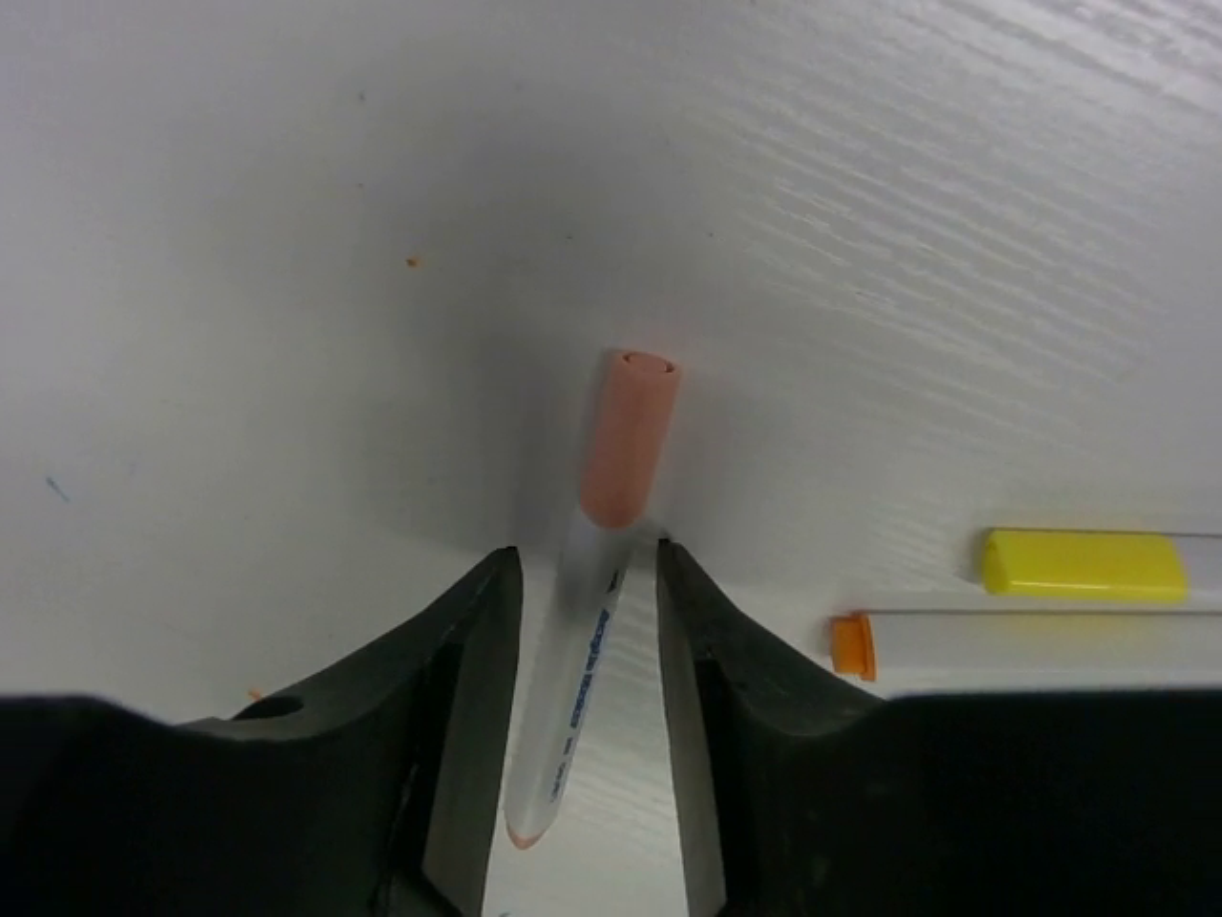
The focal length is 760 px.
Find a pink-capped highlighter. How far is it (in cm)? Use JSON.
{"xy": [642, 381], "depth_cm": 13.3}
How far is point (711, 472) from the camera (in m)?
0.146
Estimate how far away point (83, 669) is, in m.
0.185
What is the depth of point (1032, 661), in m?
0.148
